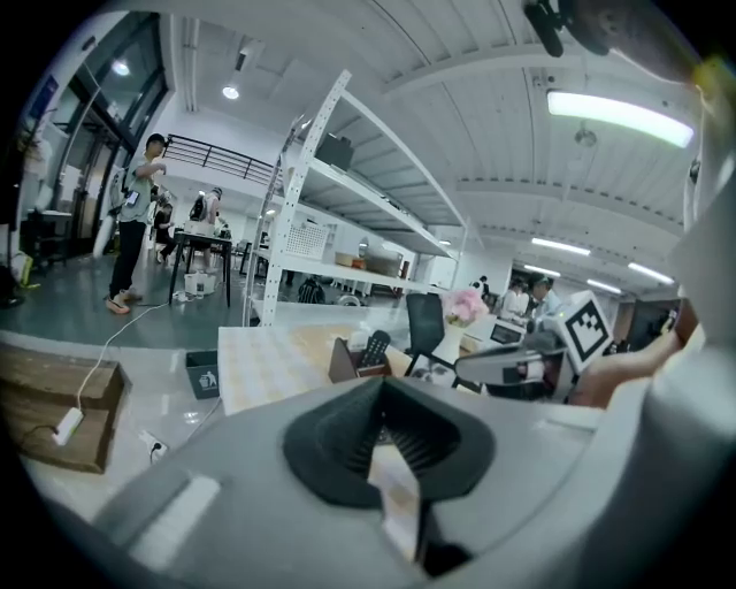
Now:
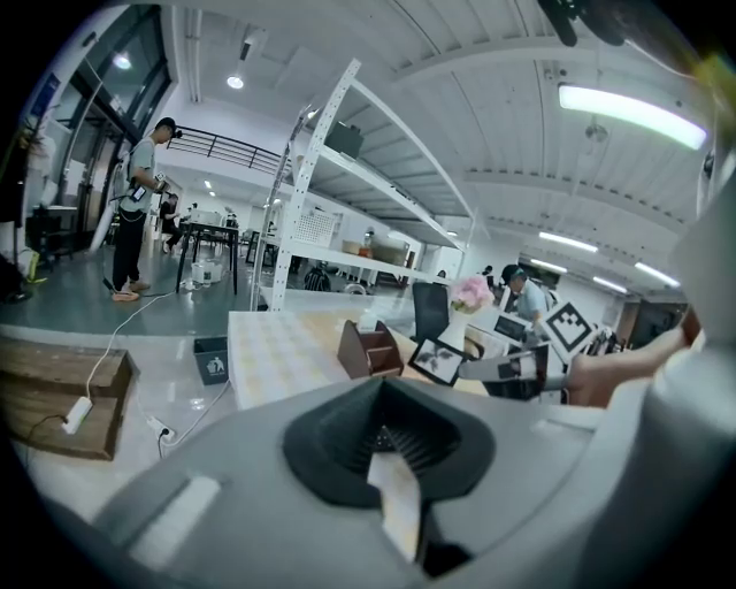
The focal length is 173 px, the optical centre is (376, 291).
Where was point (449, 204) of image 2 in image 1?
[441, 213]
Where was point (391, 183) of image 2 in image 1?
[383, 194]
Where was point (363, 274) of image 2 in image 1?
[358, 285]
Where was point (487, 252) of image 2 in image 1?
[480, 260]
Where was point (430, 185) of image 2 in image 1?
[422, 196]
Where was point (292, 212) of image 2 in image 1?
[282, 225]
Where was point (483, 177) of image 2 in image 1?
[475, 186]
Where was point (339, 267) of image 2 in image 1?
[333, 278]
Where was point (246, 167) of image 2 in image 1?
[240, 177]
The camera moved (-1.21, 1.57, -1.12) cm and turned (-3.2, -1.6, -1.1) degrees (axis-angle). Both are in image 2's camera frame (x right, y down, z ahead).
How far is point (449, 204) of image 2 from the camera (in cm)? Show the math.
Match in image 1: (441, 213)
Lens distortion: too large to triangulate
Depth ≈ 170.5 cm
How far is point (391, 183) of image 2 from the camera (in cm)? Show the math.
Match in image 1: (383, 194)
Lens distortion: too large to triangulate
Depth ≈ 158.4 cm
